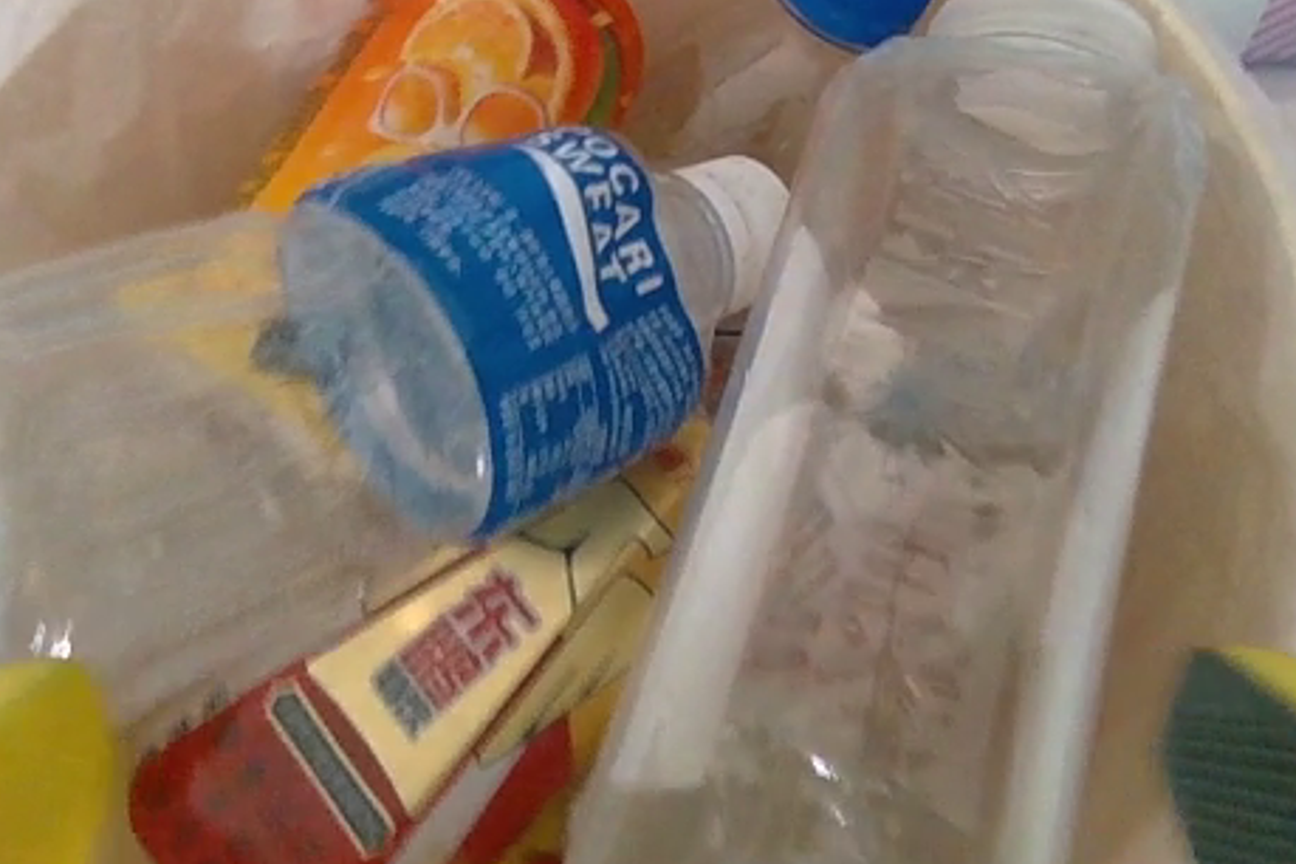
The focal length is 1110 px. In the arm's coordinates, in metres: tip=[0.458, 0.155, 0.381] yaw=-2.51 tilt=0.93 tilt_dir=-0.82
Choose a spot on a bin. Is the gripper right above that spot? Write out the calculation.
Bin: pixel (103, 94)
Where the gripper would land: (706, 758)
Error right in the image ≈ -0.120 m
Error up in the image ≈ 0.130 m
Image right, in the arm's axes = (cos(yaw), sin(yaw)) = (cos(-2.51), sin(-2.51)) = (-0.807, -0.590)
Image up, in the arm's axes = (-sin(yaw), cos(yaw)) = (0.590, -0.807)
Move = error right * image right + error up * image up = -0.120 * (-0.807, -0.590) + 0.130 * (0.590, -0.807) = (0.174, -0.034) m
Goal = tip + move = (0.458, 0.155) + (0.174, -0.034) = (0.632, 0.121) m
Length of the move = sqrt(0.174^2 + (-0.034)^2) = 0.177 m
Lined up (within 0.02 m)? 0.177 >= 0.02, so no
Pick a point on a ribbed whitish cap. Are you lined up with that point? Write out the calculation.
Ribbed whitish cap: pixel (741, 190)
Where the gripper would land: (706, 758)
Error right in the image ≈ 0.009 m
Error up in the image ≈ 0.102 m
Image right, in the arm's axes = (cos(yaw), sin(yaw)) = (cos(-2.51), sin(-2.51)) = (-0.807, -0.590)
Image up, in the arm's axes = (-sin(yaw), cos(yaw)) = (0.590, -0.807)
Move = error right * image right + error up * image up = 0.009 * (-0.807, -0.590) + 0.102 * (0.590, -0.807) = (0.053, -0.088) m
Goal = tip + move = (0.458, 0.155) + (0.053, -0.088) = (0.511, 0.067) m
Length of the move = sqrt(0.053^2 + (-0.088)^2) = 0.103 m
Lined up (within 0.02 m)? 0.103 >= 0.02, so no
